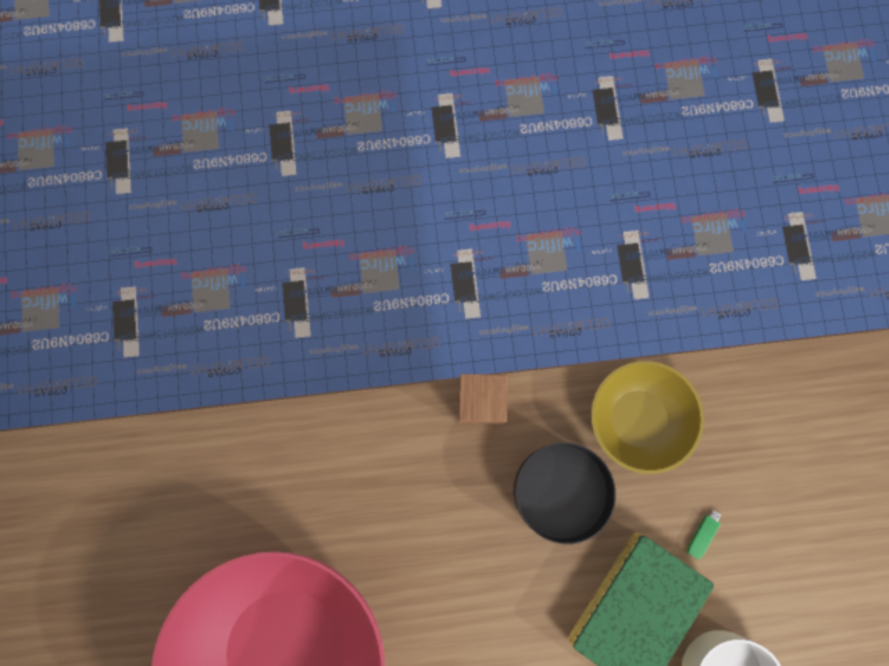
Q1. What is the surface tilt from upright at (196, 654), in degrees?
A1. about 43 deg

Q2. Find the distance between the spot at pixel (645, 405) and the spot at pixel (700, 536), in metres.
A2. about 0.123 m

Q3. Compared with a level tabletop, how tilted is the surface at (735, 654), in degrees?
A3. about 0 deg

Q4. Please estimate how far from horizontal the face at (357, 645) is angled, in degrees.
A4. about 41 deg

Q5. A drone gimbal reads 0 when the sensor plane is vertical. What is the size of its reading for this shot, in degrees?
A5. about 80 deg

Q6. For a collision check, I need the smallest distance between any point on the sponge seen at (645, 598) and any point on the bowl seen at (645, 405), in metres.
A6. about 0.052 m

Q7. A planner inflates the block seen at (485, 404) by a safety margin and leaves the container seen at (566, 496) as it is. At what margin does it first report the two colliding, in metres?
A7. about 0.036 m

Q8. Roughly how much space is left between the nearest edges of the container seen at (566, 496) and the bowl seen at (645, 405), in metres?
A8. about 0.007 m

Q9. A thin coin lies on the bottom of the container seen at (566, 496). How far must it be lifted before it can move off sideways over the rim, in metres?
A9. about 0.031 m

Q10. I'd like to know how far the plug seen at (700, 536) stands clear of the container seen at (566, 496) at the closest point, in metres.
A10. about 0.081 m

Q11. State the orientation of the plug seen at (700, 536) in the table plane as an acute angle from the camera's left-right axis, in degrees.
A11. about 58 deg

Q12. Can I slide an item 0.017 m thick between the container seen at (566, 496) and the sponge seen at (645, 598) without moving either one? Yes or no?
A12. yes

